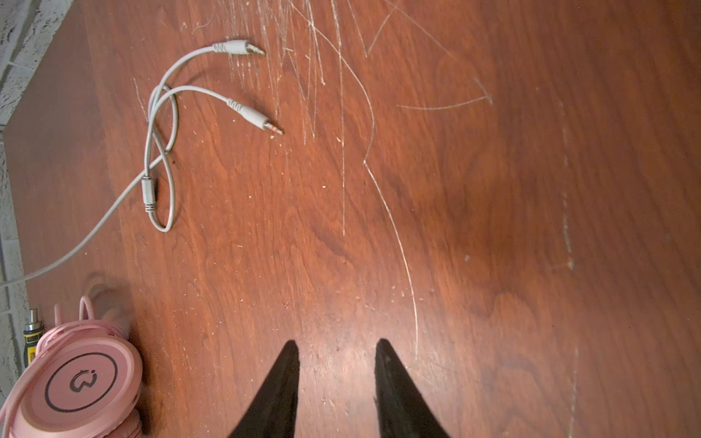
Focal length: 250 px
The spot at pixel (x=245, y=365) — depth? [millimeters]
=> 209 millimeters
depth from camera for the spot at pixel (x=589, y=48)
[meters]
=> 0.097 meters
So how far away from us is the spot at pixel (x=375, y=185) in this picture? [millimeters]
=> 144 millimeters
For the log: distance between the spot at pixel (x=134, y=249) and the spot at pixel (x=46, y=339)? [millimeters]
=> 127 millimeters
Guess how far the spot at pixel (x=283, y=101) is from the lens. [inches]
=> 6.8 inches
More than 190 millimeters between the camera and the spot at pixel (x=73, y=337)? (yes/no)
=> yes
